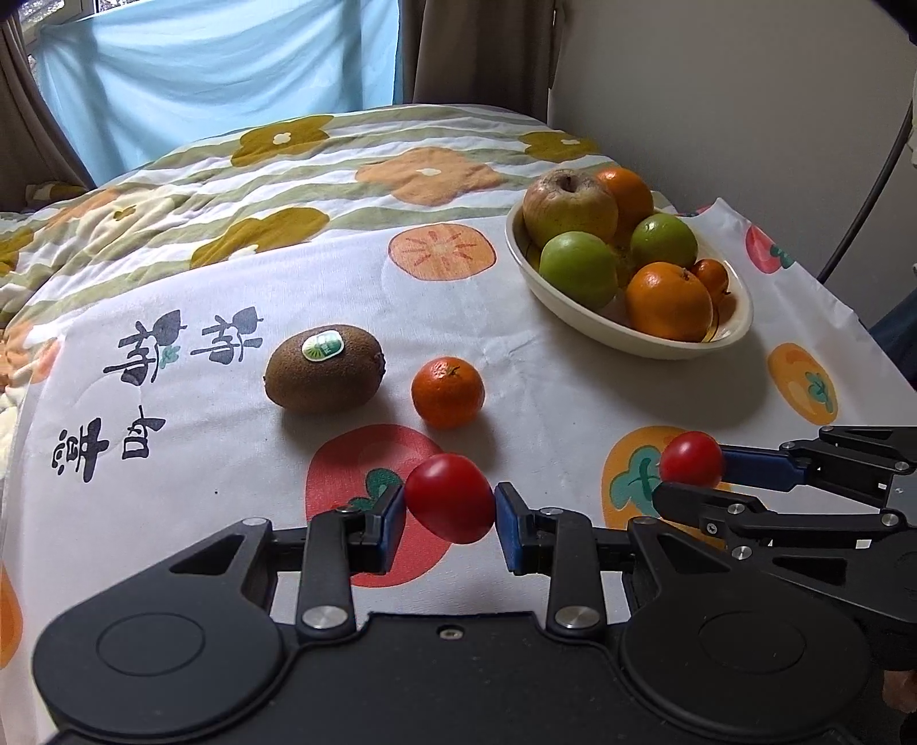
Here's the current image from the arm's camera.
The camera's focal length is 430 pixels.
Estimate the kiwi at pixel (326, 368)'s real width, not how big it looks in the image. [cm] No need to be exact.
4 centimeters.
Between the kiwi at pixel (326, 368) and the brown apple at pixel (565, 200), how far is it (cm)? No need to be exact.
20 centimeters.
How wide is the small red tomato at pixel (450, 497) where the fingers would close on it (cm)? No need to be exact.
3 centimeters.
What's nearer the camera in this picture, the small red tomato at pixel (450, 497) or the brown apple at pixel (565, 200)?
The small red tomato.
